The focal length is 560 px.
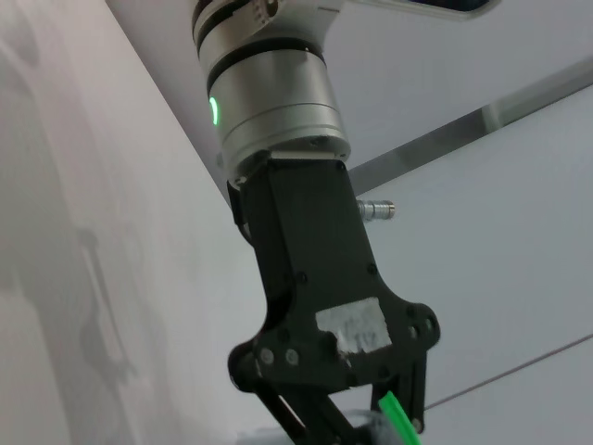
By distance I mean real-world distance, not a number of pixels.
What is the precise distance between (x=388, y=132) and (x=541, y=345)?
440 mm

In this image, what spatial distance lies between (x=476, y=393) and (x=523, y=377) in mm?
52

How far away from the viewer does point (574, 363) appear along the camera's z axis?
0.593 meters

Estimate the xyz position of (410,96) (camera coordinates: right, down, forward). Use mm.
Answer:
(172, -202, 896)

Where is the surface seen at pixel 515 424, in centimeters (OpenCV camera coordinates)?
(21.5, 20.2, 57.3)

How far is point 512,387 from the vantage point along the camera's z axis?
23.70 inches

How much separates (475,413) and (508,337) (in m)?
0.101

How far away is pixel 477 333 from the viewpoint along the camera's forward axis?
668 millimetres

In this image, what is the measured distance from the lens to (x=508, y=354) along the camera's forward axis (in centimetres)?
63.1

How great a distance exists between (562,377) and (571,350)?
0.034m

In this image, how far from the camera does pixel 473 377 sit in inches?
24.71

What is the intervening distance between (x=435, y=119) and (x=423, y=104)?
41mm

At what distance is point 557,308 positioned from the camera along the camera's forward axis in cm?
64.9

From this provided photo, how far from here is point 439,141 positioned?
38.22 inches

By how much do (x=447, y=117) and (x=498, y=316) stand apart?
39.1 cm

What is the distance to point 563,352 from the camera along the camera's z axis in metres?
0.607

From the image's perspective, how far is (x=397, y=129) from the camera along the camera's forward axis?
0.934 metres

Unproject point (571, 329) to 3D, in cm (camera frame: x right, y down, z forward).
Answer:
(29.5, 11.6, 62.3)
